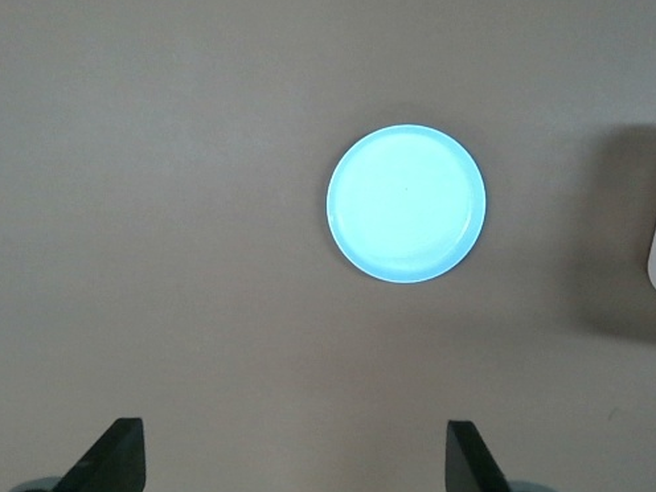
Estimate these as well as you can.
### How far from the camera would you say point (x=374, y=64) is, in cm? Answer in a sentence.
The distance from the camera to point (x=374, y=64) is 60.6 cm.

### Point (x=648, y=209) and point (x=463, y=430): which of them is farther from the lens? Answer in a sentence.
In terms of distance to the camera, between point (x=648, y=209) and point (x=463, y=430) the larger belongs to point (x=648, y=209).

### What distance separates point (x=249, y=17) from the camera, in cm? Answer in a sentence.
From the look of it, point (x=249, y=17) is 60.8 cm from the camera.

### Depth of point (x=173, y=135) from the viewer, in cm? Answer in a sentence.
From the look of it, point (x=173, y=135) is 63.0 cm from the camera.

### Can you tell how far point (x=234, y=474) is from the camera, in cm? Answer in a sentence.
The estimated depth of point (x=234, y=474) from the camera is 67.8 cm.

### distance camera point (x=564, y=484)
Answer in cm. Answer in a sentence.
The estimated depth of point (x=564, y=484) from the camera is 65.4 cm.

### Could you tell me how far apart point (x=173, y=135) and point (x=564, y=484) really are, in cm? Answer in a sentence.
A straight line from point (x=173, y=135) to point (x=564, y=484) would be 66.6 cm long.

